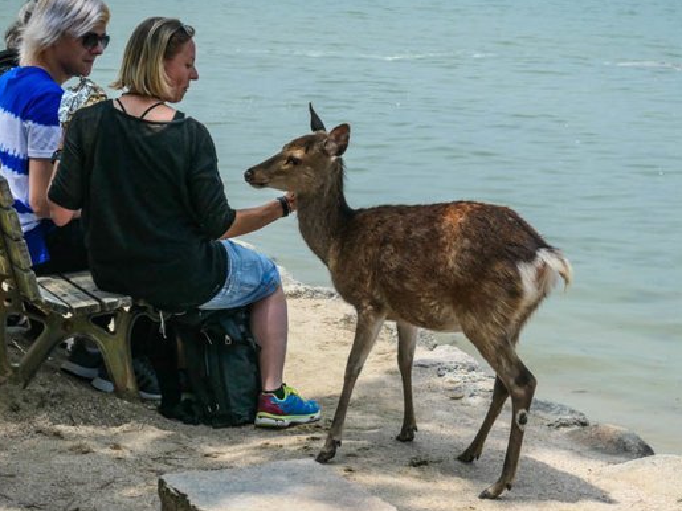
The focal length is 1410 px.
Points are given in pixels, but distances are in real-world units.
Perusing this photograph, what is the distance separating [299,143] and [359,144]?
10.4 m

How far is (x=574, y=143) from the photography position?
17.0 metres

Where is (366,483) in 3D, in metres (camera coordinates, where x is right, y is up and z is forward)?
(0.10, -0.91, 5.60)

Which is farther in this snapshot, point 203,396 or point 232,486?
point 203,396

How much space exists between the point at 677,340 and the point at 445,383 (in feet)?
9.30

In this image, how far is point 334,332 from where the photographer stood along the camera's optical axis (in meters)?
8.13

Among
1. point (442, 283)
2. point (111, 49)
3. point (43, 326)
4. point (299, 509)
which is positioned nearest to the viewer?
point (299, 509)

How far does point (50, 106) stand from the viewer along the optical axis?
19.9 ft

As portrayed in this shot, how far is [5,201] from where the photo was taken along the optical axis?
5.66 meters

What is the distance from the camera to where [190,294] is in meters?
6.02

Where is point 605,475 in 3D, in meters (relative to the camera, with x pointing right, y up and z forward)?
(1.16, -0.96, 6.09)

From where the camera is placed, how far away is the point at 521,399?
5582mm

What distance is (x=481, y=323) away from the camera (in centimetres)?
560

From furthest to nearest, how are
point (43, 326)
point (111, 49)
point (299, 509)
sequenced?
point (111, 49)
point (43, 326)
point (299, 509)

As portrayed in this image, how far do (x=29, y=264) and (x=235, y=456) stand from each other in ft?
3.70

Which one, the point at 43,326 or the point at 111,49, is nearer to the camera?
the point at 43,326

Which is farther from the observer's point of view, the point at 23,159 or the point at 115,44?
the point at 115,44

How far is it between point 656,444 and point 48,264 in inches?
137

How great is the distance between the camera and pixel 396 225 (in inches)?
233

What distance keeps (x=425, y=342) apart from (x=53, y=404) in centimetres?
276

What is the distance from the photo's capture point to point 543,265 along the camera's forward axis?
18.2ft

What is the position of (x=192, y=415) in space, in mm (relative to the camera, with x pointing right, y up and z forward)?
(-652, -703, 6222)

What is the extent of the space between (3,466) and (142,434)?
67 centimetres
